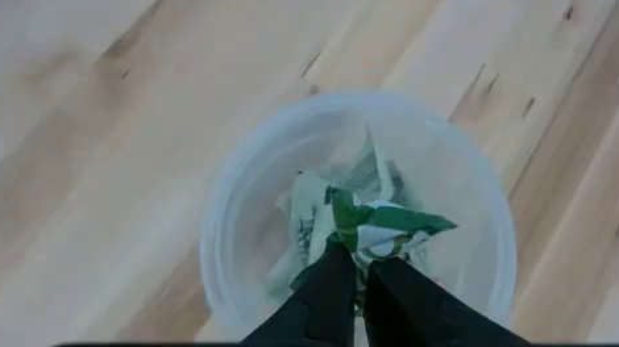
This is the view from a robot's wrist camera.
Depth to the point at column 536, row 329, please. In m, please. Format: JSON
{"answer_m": 0.221}
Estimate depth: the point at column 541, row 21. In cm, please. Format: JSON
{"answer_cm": 27.0}
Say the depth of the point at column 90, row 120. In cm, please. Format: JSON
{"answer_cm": 22.0}
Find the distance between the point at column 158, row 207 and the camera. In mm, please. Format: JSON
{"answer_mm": 214}
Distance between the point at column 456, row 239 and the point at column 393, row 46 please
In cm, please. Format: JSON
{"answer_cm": 13.9}
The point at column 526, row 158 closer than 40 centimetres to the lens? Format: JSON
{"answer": true}
